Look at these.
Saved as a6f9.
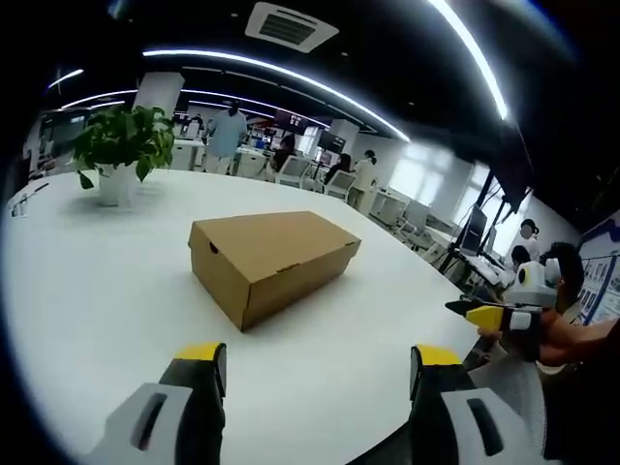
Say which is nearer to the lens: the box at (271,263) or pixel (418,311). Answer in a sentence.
In the comparison between the box at (271,263) and pixel (418,311), the closer to the camera is the box at (271,263).
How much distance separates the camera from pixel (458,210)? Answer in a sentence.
The estimated depth of pixel (458,210) from the camera is 3.67 m.
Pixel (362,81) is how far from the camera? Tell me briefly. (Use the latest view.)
The picture puts pixel (362,81) at a depth of 2.82 m.
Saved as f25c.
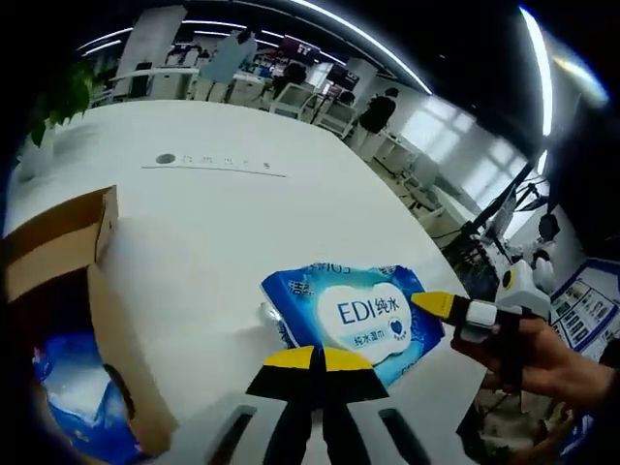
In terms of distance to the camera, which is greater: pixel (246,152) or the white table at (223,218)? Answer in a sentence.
Of pixel (246,152) and the white table at (223,218), the one farther from the camera is pixel (246,152).
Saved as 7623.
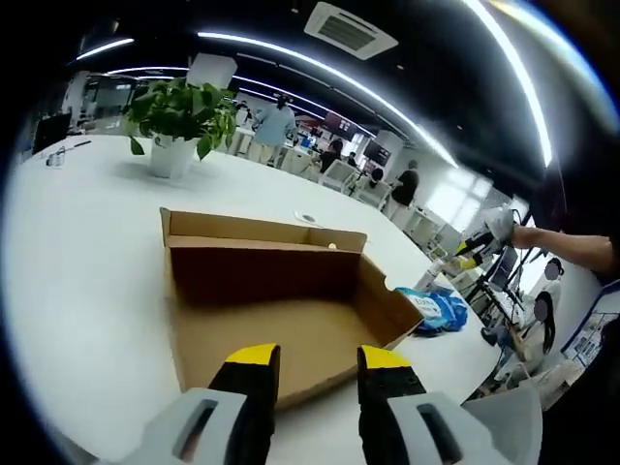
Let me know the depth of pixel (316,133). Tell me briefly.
Pixel (316,133) is at a depth of 5.22 m.
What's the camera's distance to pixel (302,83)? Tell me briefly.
The z-distance from the camera to pixel (302,83) is 4.00 m.
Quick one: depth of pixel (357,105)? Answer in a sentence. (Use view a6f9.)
The estimated depth of pixel (357,105) from the camera is 3.52 m.
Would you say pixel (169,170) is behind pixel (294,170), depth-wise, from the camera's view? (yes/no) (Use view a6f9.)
no
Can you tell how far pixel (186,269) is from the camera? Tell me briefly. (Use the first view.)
Along the camera's viewing axis, pixel (186,269) is 0.30 m out.
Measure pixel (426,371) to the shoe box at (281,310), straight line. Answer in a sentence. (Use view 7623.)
The Euclidean distance from pixel (426,371) to the shoe box at (281,310) measures 0.28 m.
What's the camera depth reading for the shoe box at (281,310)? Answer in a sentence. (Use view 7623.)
Measured from the camera, the shoe box at (281,310) is 0.28 m away.
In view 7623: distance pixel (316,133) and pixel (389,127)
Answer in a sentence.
A straight line from pixel (316,133) to pixel (389,127) would be 2.11 m long.
